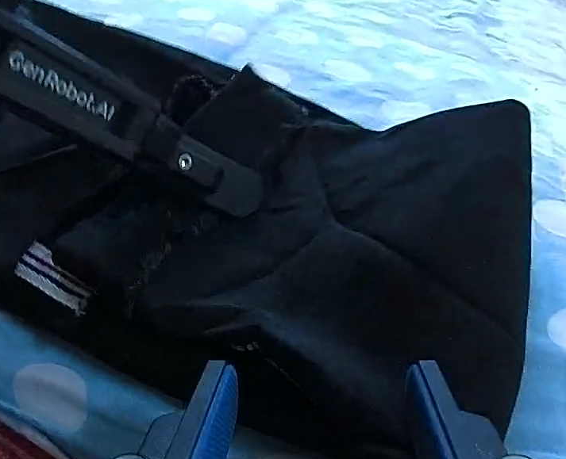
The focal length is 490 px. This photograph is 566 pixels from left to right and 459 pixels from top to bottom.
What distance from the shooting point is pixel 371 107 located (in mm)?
280

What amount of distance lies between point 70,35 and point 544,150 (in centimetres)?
30.9

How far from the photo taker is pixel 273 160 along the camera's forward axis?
0.196m

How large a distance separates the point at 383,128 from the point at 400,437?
0.183 m

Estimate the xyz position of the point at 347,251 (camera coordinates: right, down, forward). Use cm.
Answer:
(2.1, 0.7, 16.0)

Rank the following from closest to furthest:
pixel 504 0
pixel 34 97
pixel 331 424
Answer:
pixel 34 97 < pixel 331 424 < pixel 504 0

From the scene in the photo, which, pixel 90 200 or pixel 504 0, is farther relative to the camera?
pixel 504 0

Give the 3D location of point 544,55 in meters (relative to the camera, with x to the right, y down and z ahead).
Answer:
(0.289, -0.199, 0.463)

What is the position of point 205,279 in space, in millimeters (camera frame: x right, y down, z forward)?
(-26, 17, 161)

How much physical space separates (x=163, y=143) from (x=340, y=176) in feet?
0.266

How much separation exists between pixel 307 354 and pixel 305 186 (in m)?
0.080

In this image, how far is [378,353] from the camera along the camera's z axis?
0.442 feet

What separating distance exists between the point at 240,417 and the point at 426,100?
233 millimetres

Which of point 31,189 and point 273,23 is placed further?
point 273,23

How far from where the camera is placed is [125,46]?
0.268 metres

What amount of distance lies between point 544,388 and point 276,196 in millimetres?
118

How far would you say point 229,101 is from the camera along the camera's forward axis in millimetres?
197

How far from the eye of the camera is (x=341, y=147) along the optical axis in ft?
0.680

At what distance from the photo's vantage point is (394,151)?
0.196 metres

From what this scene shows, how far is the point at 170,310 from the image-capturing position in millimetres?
150

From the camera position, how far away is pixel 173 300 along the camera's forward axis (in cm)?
15.4

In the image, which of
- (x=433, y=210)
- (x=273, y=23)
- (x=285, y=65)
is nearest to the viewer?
(x=433, y=210)

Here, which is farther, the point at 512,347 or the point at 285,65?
the point at 285,65
